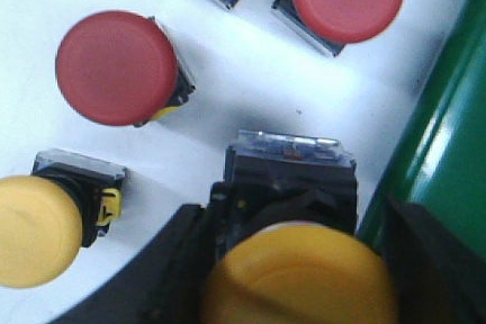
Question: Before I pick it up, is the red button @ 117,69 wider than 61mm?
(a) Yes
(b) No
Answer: b

